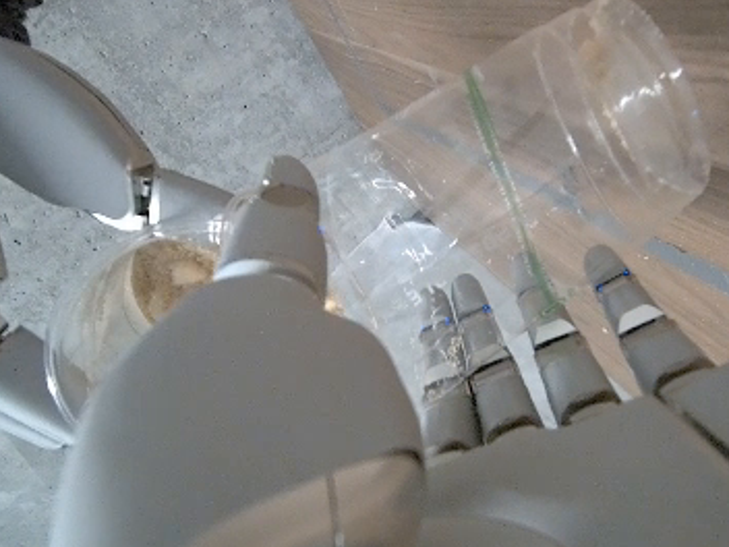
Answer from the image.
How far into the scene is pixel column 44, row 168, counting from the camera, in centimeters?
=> 17.8 centimeters
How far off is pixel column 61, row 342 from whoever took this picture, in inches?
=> 6.7 inches
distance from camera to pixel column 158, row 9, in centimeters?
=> 77.1 centimeters
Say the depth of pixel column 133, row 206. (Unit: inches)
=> 7.2 inches
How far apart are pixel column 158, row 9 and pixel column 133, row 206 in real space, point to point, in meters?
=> 0.708 meters
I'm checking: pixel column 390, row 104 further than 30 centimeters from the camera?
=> yes
